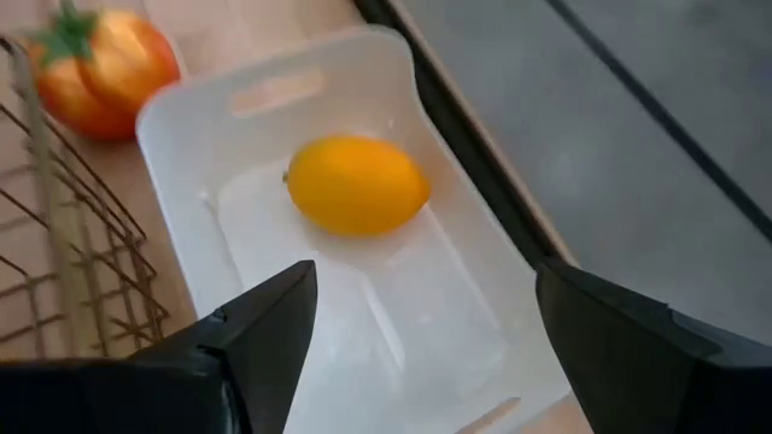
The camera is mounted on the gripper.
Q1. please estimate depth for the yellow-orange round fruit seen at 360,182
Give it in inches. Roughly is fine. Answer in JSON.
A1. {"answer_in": 8}

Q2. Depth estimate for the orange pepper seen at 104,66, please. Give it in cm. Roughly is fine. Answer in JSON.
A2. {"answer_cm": 22}

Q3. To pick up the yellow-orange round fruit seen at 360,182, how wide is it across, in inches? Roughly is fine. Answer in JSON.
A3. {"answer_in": 2}

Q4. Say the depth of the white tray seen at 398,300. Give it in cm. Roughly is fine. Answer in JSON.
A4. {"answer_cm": 23}

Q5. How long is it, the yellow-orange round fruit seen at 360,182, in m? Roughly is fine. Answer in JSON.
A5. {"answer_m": 0.08}

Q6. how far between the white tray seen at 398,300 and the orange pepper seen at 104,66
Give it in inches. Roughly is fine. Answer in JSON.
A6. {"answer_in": 8}

